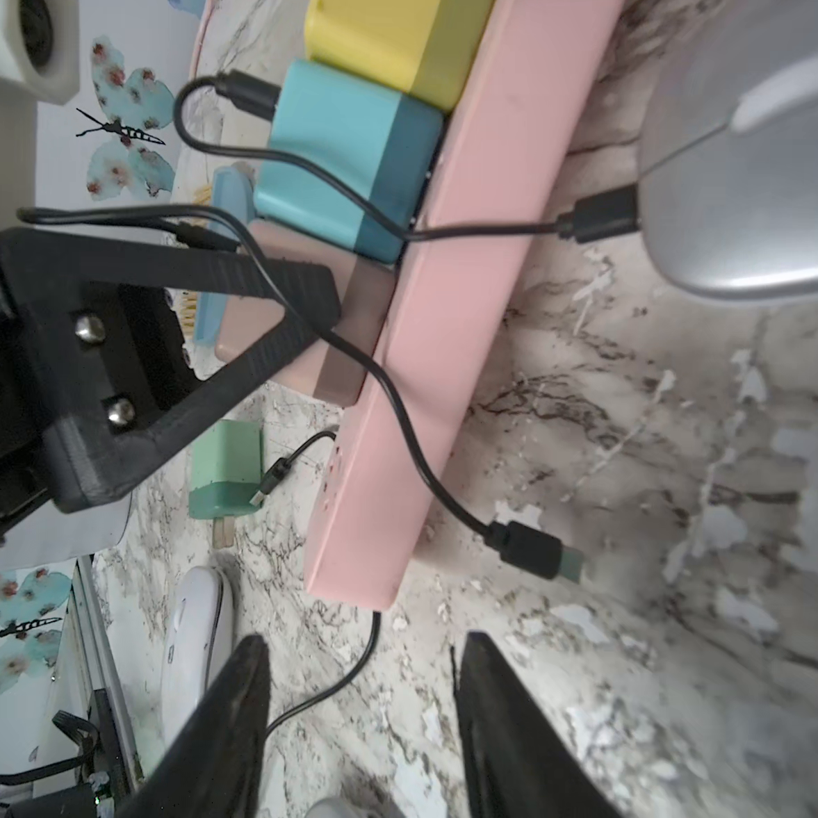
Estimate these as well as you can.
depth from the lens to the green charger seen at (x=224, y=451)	243 millimetres.
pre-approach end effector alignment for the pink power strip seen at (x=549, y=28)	Right 46 millimetres, up 112 millimetres.
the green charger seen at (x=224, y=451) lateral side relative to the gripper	Left.
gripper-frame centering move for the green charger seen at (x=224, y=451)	Left 67 millimetres, down 44 millimetres.
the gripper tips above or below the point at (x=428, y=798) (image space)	Above.
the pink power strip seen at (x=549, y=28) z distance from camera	111 millimetres.
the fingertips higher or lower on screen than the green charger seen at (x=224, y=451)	Lower.
